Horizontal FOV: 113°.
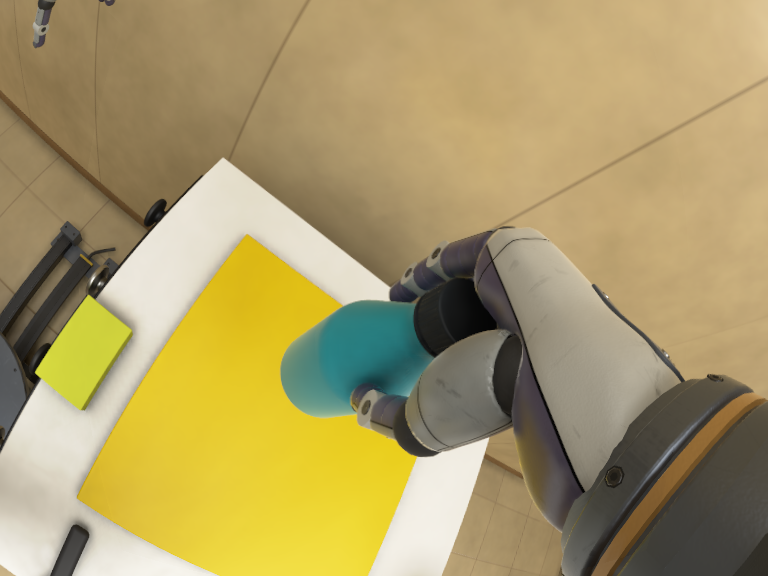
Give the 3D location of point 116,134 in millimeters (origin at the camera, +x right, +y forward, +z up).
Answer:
(-716, 810, 411)

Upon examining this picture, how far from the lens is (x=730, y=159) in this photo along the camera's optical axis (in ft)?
1.140

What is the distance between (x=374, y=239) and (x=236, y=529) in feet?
1.887

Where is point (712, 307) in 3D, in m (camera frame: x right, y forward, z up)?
(0.604, 0.533, -0.036)

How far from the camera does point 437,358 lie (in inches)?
4.43

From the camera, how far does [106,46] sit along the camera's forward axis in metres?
0.575

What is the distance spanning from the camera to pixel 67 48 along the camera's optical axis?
0.602 metres

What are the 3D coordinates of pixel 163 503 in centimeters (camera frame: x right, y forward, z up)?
(-23.3, 31.9, -22.7)

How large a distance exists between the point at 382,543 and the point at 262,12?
2.540 ft

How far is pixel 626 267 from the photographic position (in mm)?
567

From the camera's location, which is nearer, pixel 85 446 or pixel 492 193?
pixel 85 446

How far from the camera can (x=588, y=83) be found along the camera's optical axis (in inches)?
14.99

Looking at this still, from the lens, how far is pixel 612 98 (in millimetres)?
380

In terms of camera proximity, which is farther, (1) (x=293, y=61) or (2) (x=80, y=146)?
(2) (x=80, y=146)

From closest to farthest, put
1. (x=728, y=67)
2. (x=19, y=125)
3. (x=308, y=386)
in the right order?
(x=308, y=386)
(x=728, y=67)
(x=19, y=125)

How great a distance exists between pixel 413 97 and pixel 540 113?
17.6 centimetres

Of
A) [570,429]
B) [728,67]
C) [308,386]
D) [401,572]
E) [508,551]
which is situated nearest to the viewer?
[570,429]

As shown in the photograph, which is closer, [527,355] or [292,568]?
[527,355]

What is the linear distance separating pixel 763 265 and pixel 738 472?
0.691 m

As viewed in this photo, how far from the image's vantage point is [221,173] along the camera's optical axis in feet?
1.601

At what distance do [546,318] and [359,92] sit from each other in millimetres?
527

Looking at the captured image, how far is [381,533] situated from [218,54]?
0.778 metres

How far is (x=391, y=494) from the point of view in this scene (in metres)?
0.469
